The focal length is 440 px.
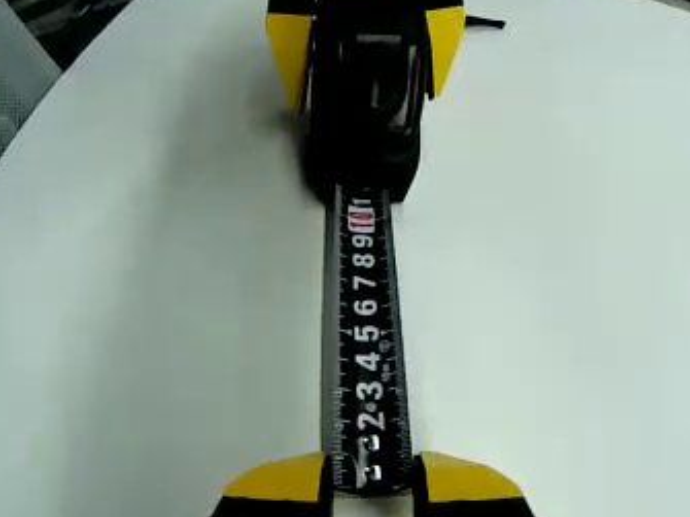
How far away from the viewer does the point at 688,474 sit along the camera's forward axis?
111 mm

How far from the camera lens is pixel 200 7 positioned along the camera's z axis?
14.61 inches

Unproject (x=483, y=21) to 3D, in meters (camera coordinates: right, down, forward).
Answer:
(0.114, -0.201, 0.316)

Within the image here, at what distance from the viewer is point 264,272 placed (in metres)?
0.17

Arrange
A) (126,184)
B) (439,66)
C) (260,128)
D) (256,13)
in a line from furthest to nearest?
1. (256,13)
2. (260,128)
3. (126,184)
4. (439,66)

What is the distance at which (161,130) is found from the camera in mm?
239

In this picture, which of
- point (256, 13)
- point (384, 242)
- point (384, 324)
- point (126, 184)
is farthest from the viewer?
point (256, 13)

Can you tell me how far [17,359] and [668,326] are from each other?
0.29 m

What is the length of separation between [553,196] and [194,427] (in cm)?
18.9

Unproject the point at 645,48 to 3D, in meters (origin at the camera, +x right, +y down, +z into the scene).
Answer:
(0.301, -0.214, 0.325)

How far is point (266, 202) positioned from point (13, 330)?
140mm

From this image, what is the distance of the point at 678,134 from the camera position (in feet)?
0.77

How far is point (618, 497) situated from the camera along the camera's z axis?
0.369 ft

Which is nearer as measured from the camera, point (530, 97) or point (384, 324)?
point (384, 324)

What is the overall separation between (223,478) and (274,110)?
19.8 centimetres

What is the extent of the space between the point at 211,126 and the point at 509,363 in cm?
20.1

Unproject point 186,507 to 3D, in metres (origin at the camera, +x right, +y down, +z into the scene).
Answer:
(-0.054, 0.082, 0.120)

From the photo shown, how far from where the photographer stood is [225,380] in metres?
0.15

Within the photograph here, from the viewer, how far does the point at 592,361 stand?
145mm

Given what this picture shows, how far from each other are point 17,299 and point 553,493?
242 mm

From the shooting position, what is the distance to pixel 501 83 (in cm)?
26.1

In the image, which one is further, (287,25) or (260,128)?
(260,128)

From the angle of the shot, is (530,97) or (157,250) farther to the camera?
(530,97)
